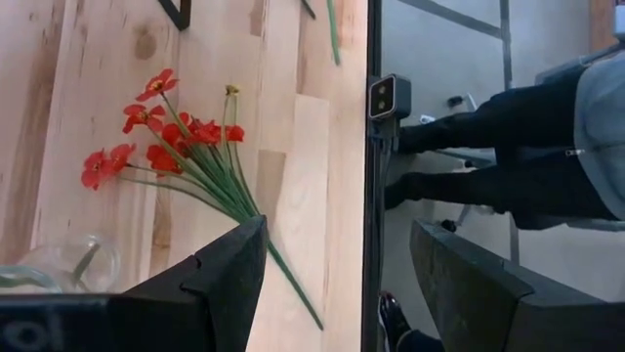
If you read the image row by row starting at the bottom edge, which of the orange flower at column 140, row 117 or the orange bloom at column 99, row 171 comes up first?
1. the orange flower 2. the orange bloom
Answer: 2
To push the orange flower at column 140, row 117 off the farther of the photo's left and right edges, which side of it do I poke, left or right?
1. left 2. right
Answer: 1
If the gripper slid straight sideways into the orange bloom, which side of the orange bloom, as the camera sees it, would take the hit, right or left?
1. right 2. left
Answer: 1
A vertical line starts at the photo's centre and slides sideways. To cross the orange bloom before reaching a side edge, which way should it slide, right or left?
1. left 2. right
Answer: 1
